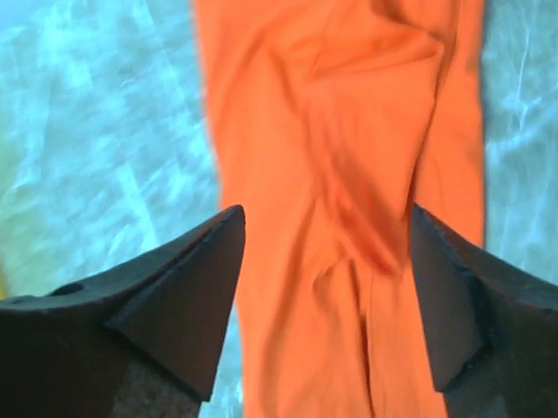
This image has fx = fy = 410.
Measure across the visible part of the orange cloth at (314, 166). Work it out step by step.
Real size ≈ 21.0 cm
Edges: (219, 166), (483, 166)
Apparent size = 483 − 219 = 264 px
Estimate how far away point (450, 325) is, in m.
0.094
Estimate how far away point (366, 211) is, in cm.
28.6
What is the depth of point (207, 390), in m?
0.111
